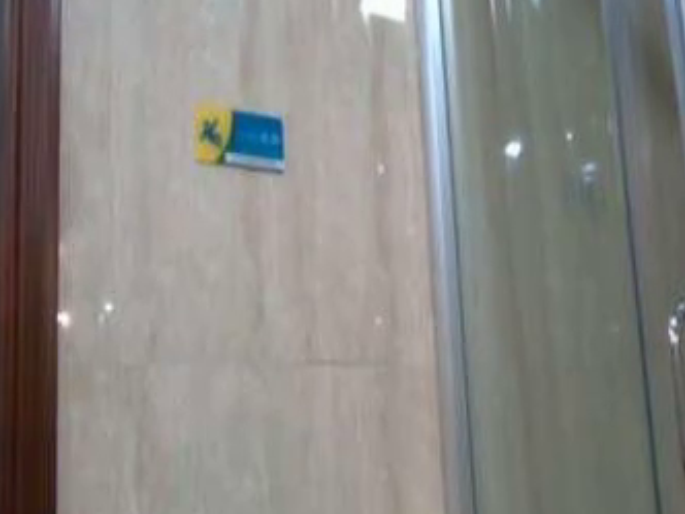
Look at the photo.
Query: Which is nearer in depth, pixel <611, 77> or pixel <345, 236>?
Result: pixel <611, 77>
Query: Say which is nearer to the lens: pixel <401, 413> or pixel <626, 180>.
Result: pixel <626, 180>
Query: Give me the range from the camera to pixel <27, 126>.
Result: 90.0 centimetres
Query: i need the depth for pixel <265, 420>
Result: 92.7 centimetres
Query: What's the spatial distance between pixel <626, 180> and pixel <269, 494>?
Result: 54.9 centimetres
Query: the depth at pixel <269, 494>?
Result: 90.7 centimetres
